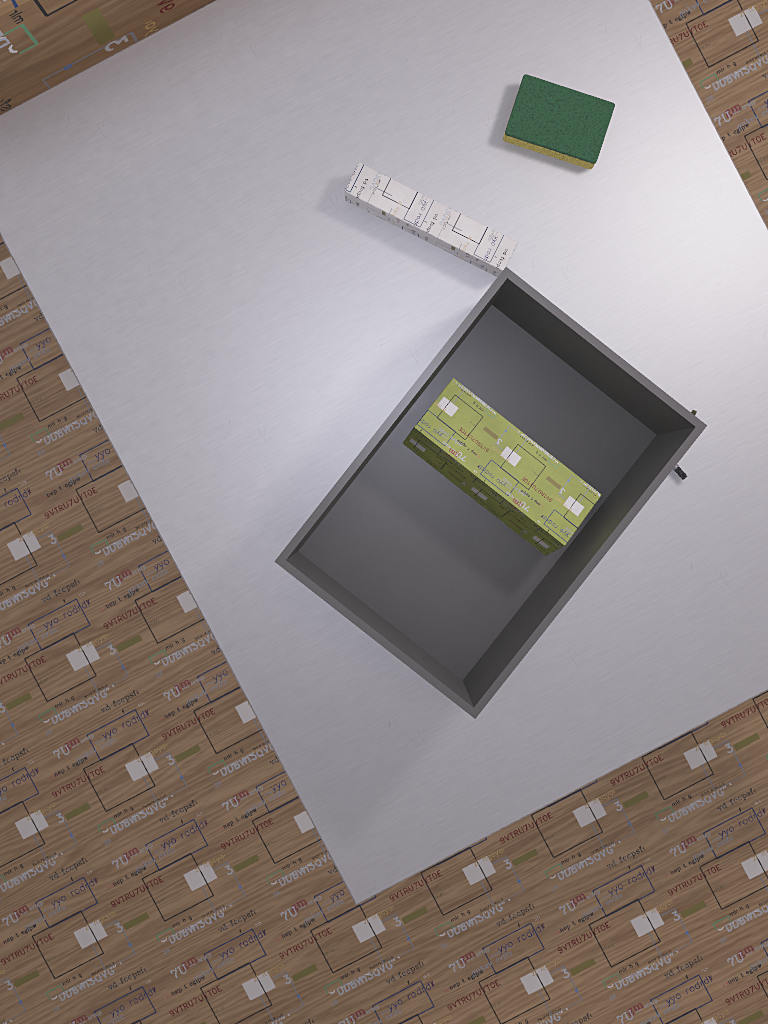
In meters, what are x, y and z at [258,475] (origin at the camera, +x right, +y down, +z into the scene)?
(-0.146, -0.042, 1.331)

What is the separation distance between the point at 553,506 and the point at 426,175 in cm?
41.3

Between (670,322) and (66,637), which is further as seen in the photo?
(66,637)

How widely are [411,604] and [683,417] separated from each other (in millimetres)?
380

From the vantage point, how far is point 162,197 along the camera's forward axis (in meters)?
1.325

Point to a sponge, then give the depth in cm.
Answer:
[558,121], 129.4 cm

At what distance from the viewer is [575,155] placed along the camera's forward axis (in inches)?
50.96

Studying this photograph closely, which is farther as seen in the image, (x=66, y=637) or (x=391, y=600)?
(x=66, y=637)

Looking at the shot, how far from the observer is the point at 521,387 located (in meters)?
1.326

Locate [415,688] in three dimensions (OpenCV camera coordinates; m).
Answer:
(0.037, 0.206, 1.336)

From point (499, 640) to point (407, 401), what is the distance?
0.314 meters

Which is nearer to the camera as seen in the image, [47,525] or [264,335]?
[264,335]

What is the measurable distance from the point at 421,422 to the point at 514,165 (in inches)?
13.11

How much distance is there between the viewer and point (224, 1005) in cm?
202.5

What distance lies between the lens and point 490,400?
132.7cm

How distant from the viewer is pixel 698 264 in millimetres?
1326

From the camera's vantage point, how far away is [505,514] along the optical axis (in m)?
1.282

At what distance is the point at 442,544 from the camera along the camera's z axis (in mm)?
1330
